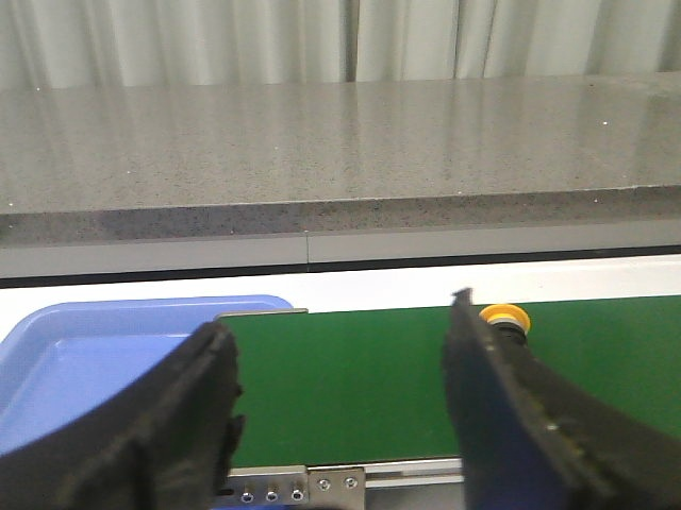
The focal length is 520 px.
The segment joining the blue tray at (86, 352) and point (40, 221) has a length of 17 cm.
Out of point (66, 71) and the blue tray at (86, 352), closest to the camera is the blue tray at (86, 352).
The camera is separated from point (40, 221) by 57 cm.
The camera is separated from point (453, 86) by 110 cm.
